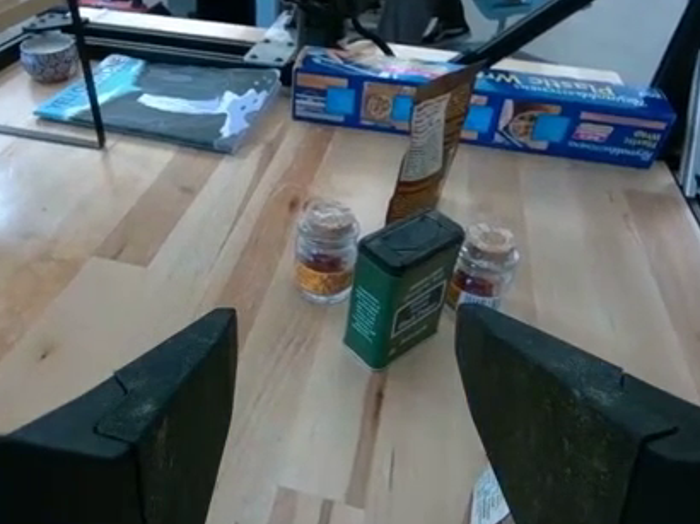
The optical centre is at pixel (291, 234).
Tell me where the brown packet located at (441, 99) is, measured from the fingertips: x, y, z in metres, camera axes x right, y down, z forward.
(0.095, -0.112, 0.274)

